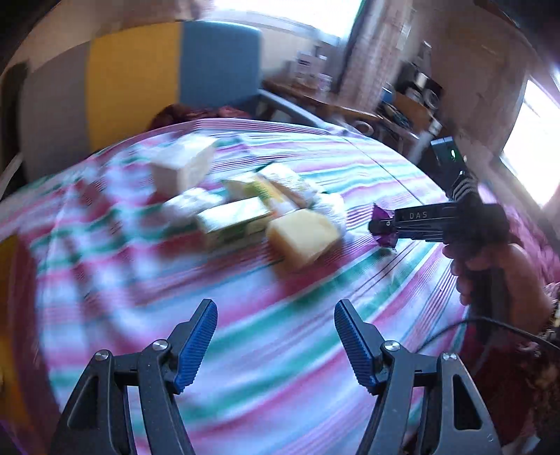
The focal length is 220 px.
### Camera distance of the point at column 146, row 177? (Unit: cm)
~26.9 cm

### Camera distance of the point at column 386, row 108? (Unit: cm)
~135.7 cm

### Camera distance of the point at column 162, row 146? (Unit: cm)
~32.8 cm

